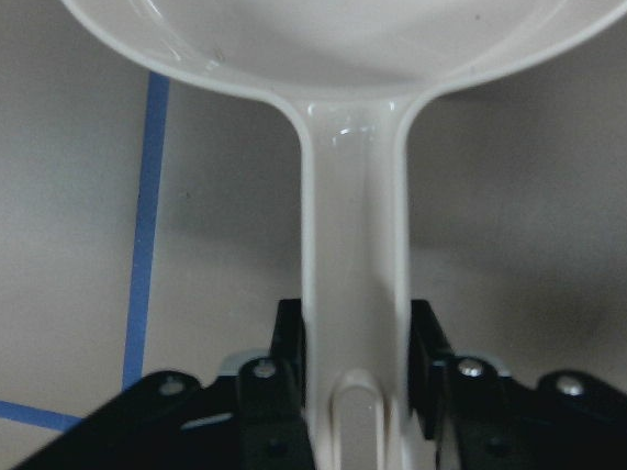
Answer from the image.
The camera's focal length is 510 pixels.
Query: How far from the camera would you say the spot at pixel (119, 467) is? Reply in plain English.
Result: About 8.8 centimeters.
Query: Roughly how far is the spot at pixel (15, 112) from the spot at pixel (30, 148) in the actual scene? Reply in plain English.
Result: I get 1.9 centimeters.
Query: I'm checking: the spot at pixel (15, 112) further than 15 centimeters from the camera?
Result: yes
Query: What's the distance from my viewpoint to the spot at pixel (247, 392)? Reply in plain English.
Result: 10.1 centimeters or so.
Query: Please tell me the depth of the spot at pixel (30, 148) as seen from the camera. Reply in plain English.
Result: Close to 24.6 centimeters.
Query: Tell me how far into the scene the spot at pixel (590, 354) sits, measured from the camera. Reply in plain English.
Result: It's 22.3 centimeters away.
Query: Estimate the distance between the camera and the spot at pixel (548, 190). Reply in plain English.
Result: 21.9 centimeters.
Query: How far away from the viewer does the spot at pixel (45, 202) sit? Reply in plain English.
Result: About 24.8 centimeters.
